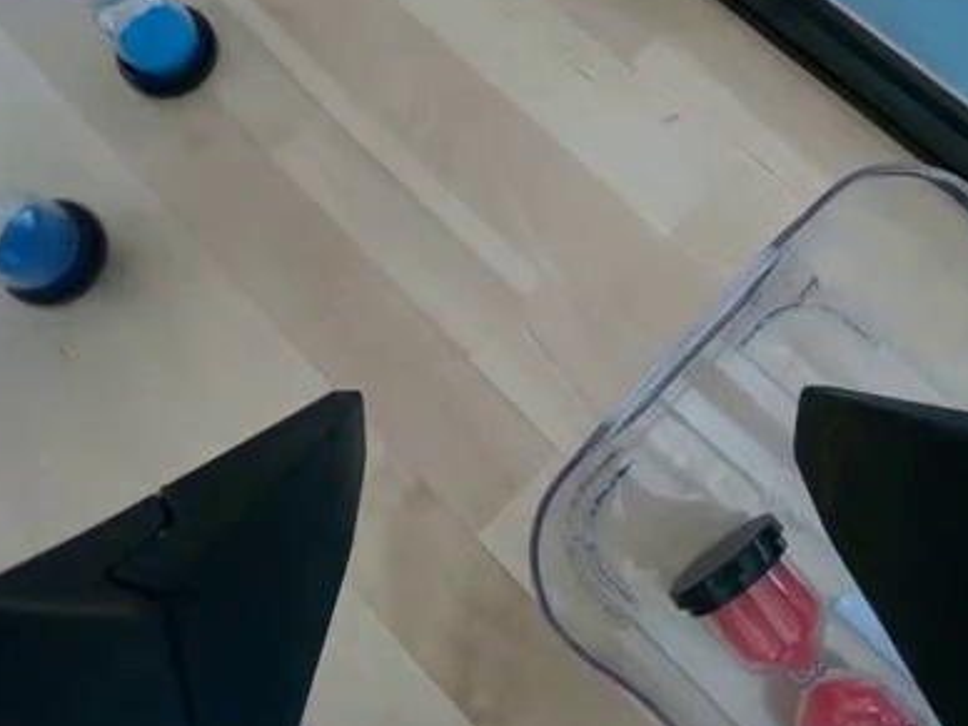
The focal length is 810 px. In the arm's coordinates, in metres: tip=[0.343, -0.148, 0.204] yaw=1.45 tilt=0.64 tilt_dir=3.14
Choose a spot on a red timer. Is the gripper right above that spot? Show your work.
Red timer: pixel (769, 607)
Spot straight below the gripper: (592, 485)
Offset right in the picture ≈ 0.057 m
Offset up in the picture ≈ -0.040 m
Picture right, in the arm's axes = (cos(yaw), sin(yaw)) = (cos(1.45), sin(1.45)) = (0.121, 0.993)
Picture up, in the arm's axes = (-sin(yaw), cos(yaw)) = (-0.993, 0.121)
Move = offset right · picture right + offset up · picture up = 0.057 · (0.121, 0.993) + (-0.040) · (-0.993, 0.121) = (0.047, 0.052) m
Target = tip + move = (0.343, -0.148) + (0.047, 0.052) = (0.390, -0.096) m
Length of the move = √(0.047² + 0.052²) = 0.070 m
Lined up (within 0.02 m)? 0.070 ≥ 0.02, so no
